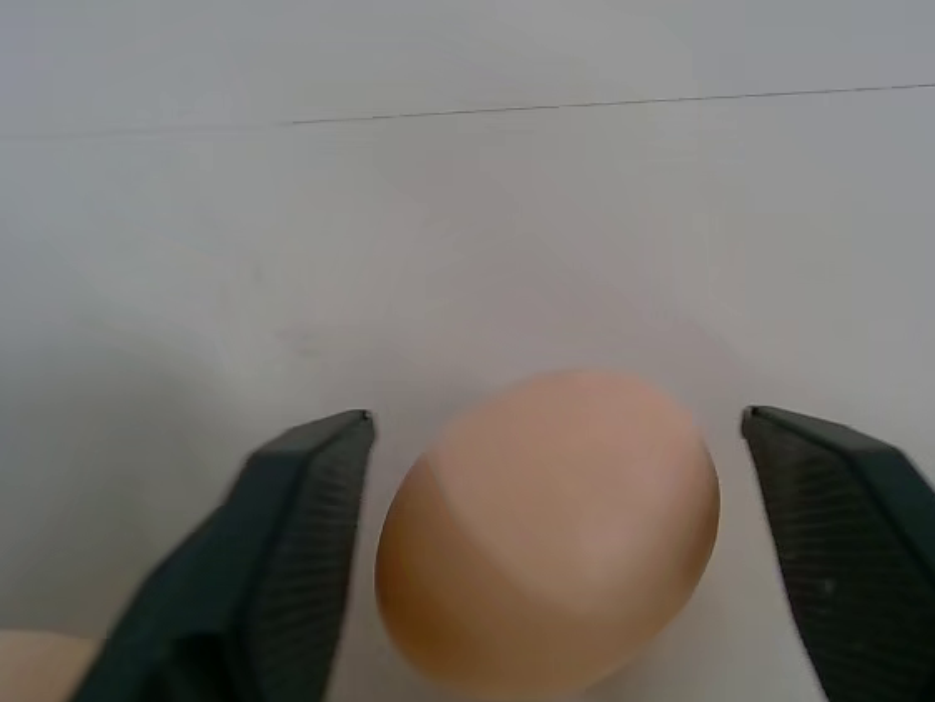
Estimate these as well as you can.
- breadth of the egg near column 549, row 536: 2.0 inches.
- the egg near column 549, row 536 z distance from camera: 3.1 inches.
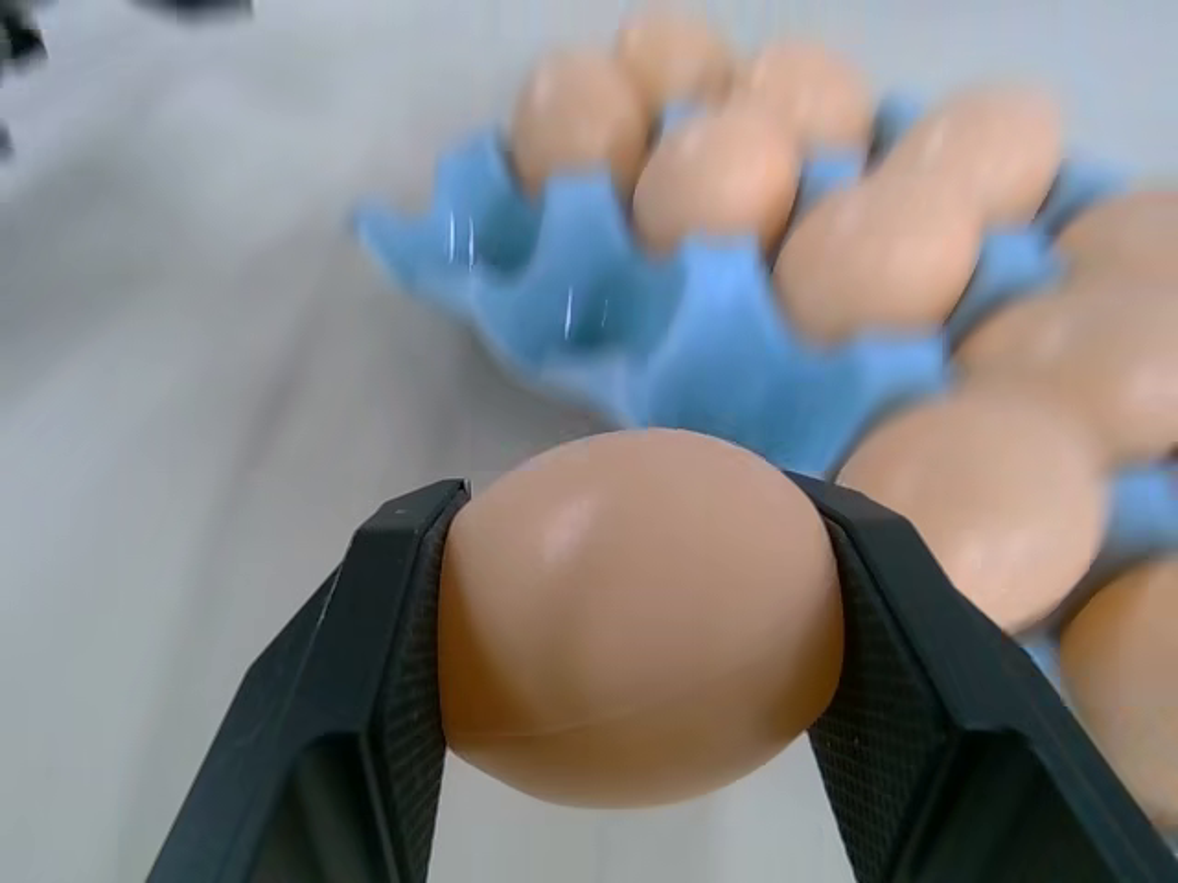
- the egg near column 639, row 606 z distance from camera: 2.7 inches.
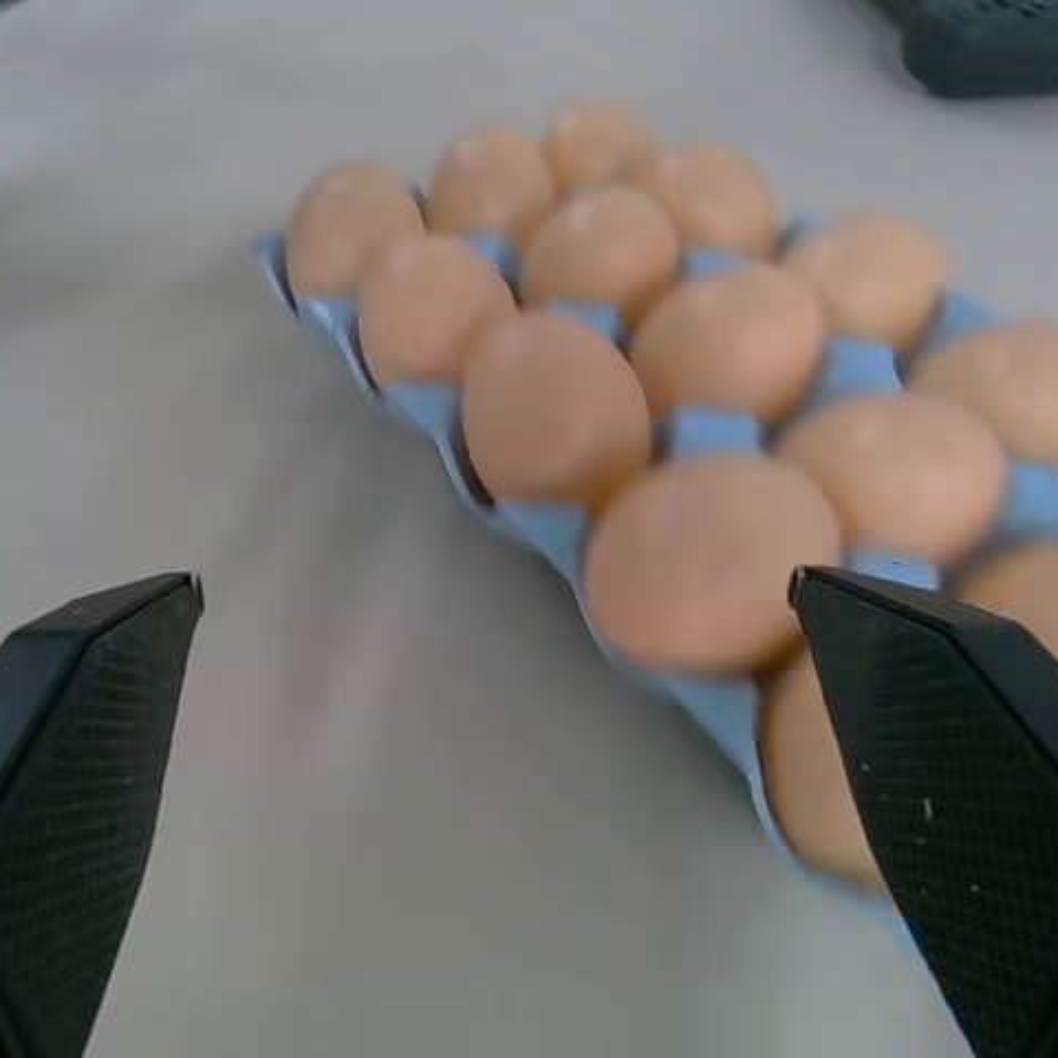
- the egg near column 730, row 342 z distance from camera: 7.1 inches.
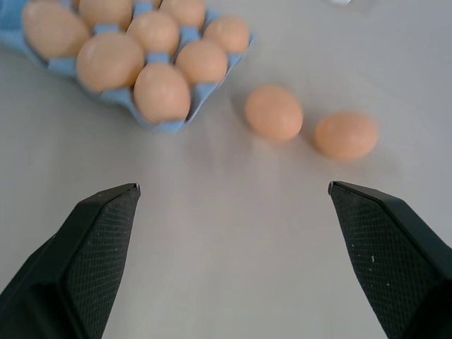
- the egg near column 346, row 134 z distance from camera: 7.5 inches.
